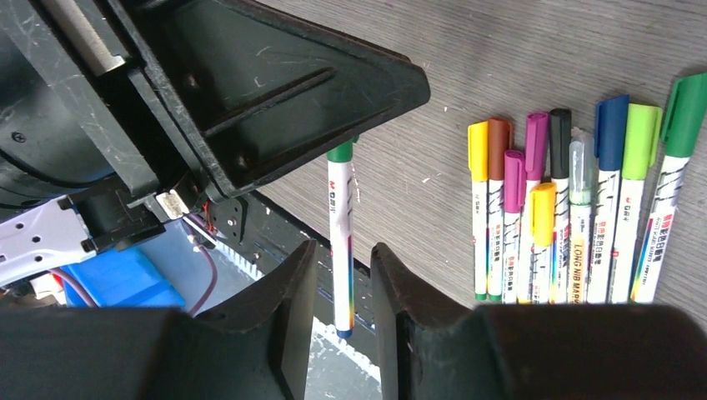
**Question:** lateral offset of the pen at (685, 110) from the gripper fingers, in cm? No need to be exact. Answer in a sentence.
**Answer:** The off-center distance of the pen at (685, 110) from the gripper centerline is 17 centimeters to the right.

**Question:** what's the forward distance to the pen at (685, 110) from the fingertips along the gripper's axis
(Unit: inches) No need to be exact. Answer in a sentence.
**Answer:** The gripper's remaining advance to be level with the pen at (685, 110) is 3 inches.

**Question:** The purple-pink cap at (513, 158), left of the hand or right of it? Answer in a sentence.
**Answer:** To bring the tool in line with the purple-pink cap at (513, 158), nudge it right.

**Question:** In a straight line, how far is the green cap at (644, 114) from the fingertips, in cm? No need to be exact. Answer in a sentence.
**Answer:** The straight-line distance between the gripper tips and the green cap at (644, 114) is 17 centimeters.

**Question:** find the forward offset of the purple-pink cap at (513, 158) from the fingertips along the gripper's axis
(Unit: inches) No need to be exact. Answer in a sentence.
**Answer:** Along where the gripper points, the separation between its tips and the purple-pink cap at (513, 158) is 3 inches.

